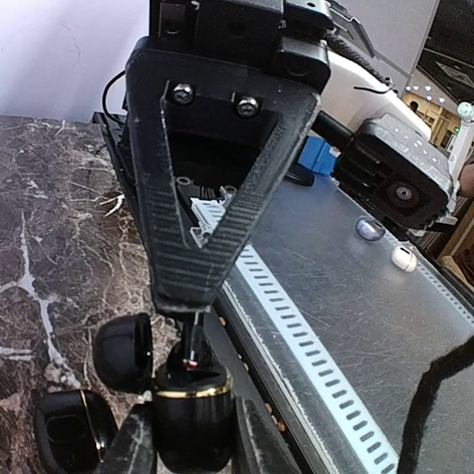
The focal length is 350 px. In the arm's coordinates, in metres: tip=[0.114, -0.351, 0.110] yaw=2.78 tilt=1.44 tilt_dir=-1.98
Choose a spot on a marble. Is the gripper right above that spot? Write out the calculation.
Marble: pixel (6, 207)
Going straight down, the gripper lands at: (195, 417)
Gap right in the image ~ -0.165 m
Gap up in the image ~ 0.234 m
Image right, in the arm's axes = (cos(yaw), sin(yaw)) = (cos(2.78), sin(2.78)) = (-0.935, 0.354)
Image up, in the arm's axes = (-sin(yaw), cos(yaw)) = (-0.354, -0.935)
Move = gap right * image right + gap up * image up = -0.165 * (-0.935, 0.354) + 0.234 * (-0.354, -0.935) = (0.071, -0.277) m
Target = tip + move = (0.114, -0.351) + (0.071, -0.277) = (0.185, -0.628) m
Distance to move = sqrt(0.071**2 + (-0.277)**2) = 0.286 m
Lined up (within 0.02 m)? 0.286 >= 0.02, so no
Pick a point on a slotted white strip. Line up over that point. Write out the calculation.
Slotted white strip: pixel (368, 439)
Going straight down, the gripper lands at: (195, 417)
Gap right in the image ~ 0.169 m
Gap up in the image ~ 0.042 m, after correcting for the viewing angle (in raw pixels, the point is below the landing spot)
Image right, in the arm's axes = (cos(yaw), sin(yaw)) = (cos(2.78), sin(2.78)) = (-0.935, 0.354)
Image up, in the arm's axes = (-sin(yaw), cos(yaw)) = (-0.354, -0.935)
Move = gap right * image right + gap up * image up = 0.169 * (-0.935, 0.354) + 0.042 * (-0.354, -0.935) = (-0.173, 0.021) m
Target = tip + move = (0.114, -0.351) + (-0.173, 0.021) = (-0.059, -0.330) m
Distance to move = sqrt((-0.173)**2 + 0.021**2) = 0.174 m
Lined up to begin with (within 0.02 m)? 0.174 >= 0.02, so no
